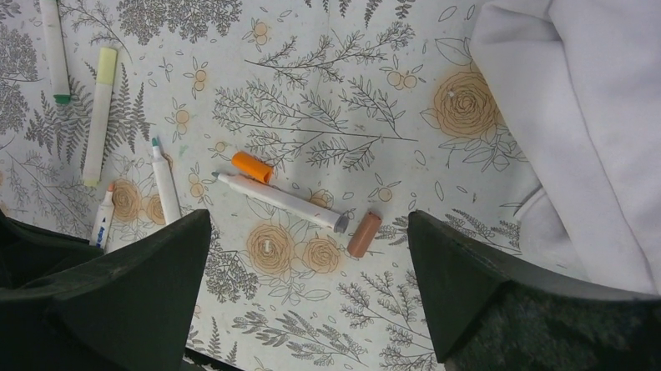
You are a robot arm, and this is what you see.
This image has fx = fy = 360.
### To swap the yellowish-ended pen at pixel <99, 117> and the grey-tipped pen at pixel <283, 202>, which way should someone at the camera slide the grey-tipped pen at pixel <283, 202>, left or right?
left

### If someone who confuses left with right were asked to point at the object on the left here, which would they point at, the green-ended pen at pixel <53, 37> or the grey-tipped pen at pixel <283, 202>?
the grey-tipped pen

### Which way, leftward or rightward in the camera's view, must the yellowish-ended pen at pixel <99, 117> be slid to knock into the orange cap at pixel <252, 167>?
rightward

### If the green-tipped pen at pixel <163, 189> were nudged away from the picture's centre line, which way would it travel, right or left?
left

